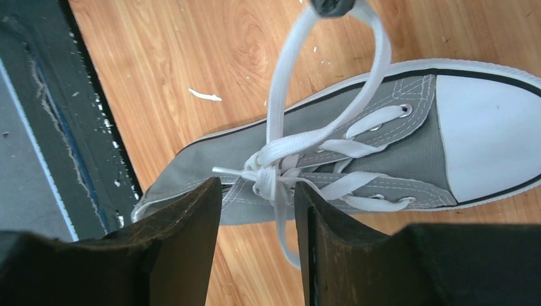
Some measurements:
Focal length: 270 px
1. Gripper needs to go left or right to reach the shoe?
right
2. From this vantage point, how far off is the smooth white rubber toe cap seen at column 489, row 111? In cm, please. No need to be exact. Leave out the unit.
13
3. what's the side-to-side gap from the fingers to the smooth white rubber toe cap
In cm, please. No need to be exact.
11 right
